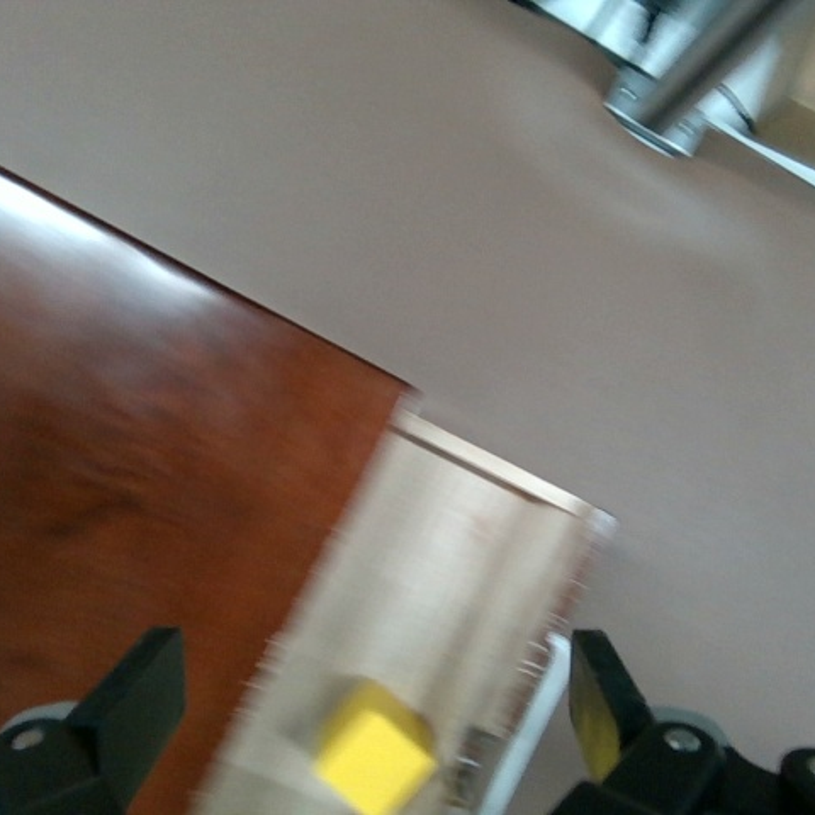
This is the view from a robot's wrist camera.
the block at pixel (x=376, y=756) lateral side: Left.
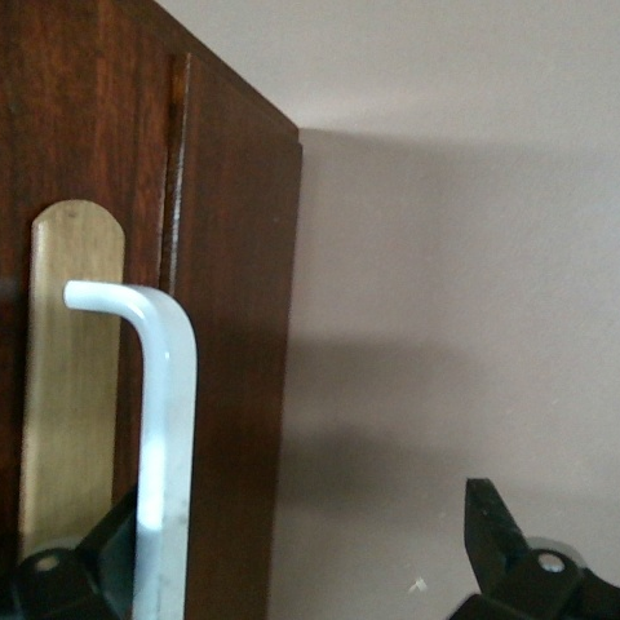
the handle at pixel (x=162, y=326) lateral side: Left.
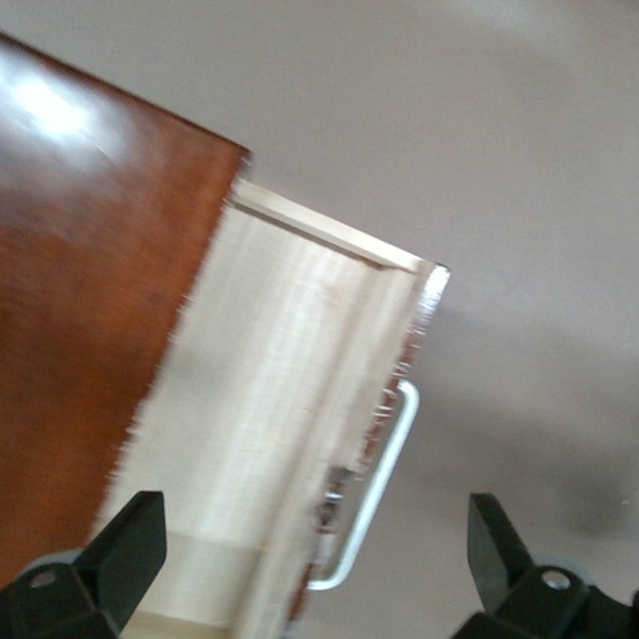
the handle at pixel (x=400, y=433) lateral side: Right.
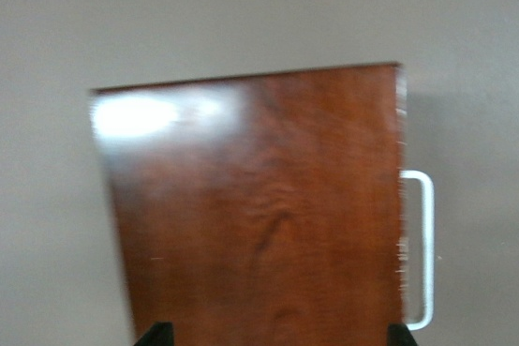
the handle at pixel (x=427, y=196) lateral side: Right.
